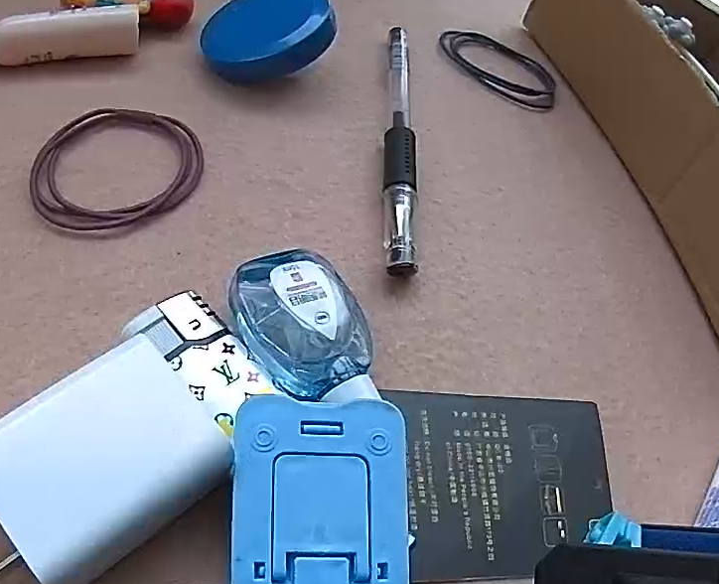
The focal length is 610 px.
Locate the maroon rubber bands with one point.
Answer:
[115,172]

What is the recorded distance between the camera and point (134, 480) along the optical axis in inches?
4.12

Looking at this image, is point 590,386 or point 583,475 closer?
point 583,475

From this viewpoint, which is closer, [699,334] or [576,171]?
[699,334]

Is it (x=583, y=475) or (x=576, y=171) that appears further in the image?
(x=576, y=171)

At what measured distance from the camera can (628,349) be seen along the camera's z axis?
0.200 metres

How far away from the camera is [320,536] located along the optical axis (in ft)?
0.377

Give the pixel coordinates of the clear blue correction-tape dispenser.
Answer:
(304,326)

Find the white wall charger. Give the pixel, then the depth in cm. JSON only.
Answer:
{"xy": [95, 480], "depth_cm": 10.2}

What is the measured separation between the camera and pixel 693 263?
235 mm

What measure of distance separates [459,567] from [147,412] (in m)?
0.082

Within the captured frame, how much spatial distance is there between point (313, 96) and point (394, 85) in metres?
0.033

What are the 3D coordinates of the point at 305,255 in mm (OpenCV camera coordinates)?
(-13, -9, 155)

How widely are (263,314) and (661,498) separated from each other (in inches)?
5.27

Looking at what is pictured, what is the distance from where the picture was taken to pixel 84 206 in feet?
0.540

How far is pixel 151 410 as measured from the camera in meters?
0.114

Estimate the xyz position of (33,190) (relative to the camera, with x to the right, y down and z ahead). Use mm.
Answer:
(-92, -34, 159)

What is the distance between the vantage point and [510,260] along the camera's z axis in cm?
20.4

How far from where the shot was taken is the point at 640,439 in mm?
179

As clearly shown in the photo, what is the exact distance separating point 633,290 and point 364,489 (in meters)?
0.150

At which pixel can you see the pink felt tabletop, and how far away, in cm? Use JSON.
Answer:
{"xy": [562, 246], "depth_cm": 21.9}
